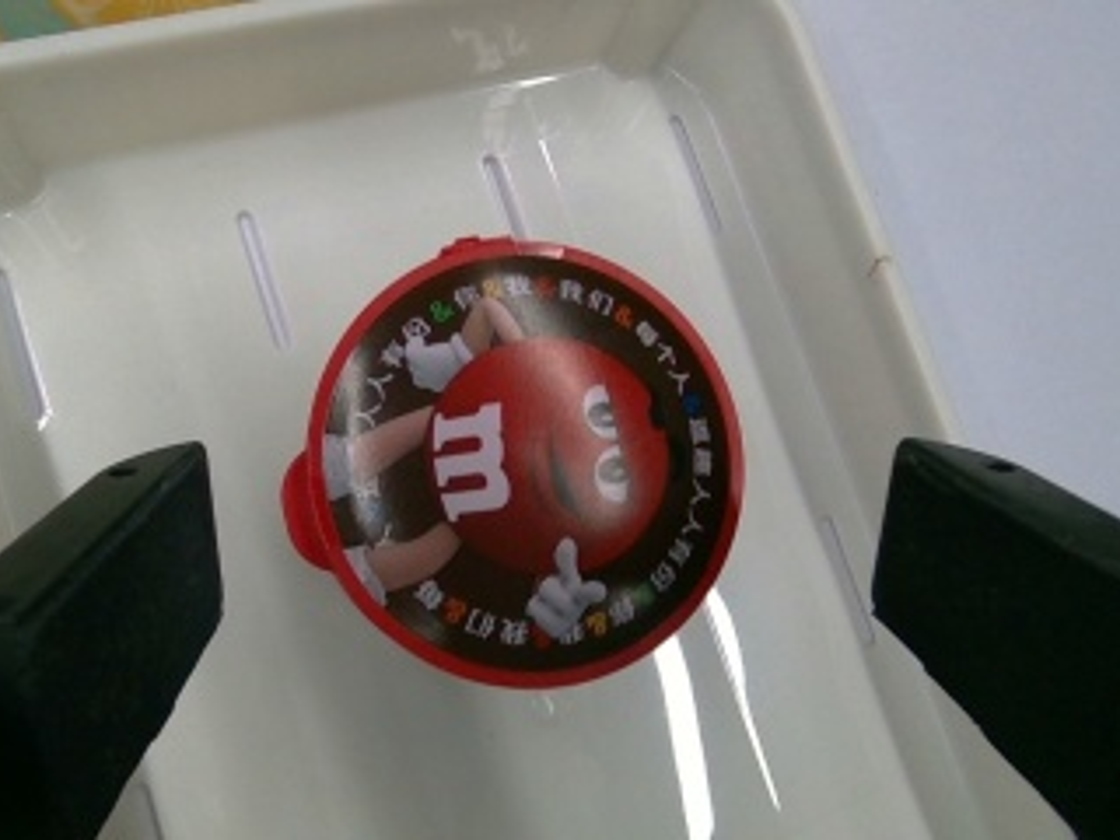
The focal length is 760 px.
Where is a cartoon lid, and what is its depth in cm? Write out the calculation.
Pixel: (512, 481)
Edges: (362, 312), (685, 618)
Span in pixels = sqrt((685 - 362)^2 + (618 - 312)^2) = 445 px
True span: about 6.4 cm
Depth = focal length * true span / span in pixels = 760 * 6.4 / 445 = 10.9 cm
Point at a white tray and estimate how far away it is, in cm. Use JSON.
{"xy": [120, 204], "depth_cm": 17.7}
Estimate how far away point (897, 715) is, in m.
0.197
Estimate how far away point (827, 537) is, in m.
0.201
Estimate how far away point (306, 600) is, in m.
0.173
